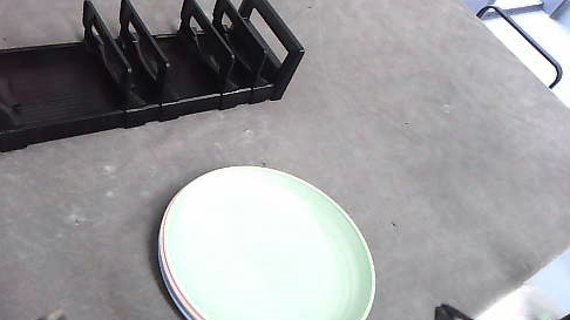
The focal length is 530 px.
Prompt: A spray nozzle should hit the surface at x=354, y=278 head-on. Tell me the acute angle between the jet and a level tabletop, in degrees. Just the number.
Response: 70

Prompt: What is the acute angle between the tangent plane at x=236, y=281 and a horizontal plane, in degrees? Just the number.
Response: 3

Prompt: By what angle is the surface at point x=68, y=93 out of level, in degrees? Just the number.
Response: 1

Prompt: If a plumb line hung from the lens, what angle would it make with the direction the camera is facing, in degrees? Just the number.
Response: 47

